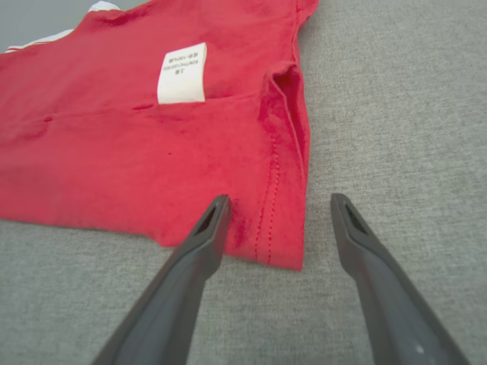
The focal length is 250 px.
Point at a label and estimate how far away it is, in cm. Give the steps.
Position in the image: (182, 73)
Opposite edges: (180, 102), (182, 48)
Size in pixels = √((182 − 180)² + (102 − 48)²) = 54 px
Actual size ≈ 3.1 cm
Depth = focal length × actual size ÷ size in pixels = 250 × 3.1 ÷ 54 = 14.4 cm
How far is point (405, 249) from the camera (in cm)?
9.5
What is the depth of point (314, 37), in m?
0.18
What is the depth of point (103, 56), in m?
0.21
